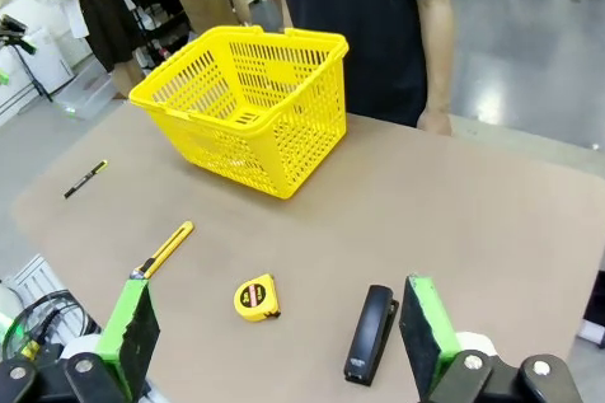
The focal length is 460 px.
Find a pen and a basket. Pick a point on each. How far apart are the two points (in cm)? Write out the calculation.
Pen: pixel (102, 164), depth ≈ 104.4 cm
Basket: pixel (245, 101), depth ≈ 99.7 cm
Offset across the image ≈ 37.4 cm
Depth offset = 104.4 - 99.7 = 4.7 cm
Distance = √(offset across the image² + depth offset²) = √(37.4² + 4.7²) = 37.7 cm
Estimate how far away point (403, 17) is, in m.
0.834
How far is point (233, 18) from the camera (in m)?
2.427
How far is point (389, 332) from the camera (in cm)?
52.2
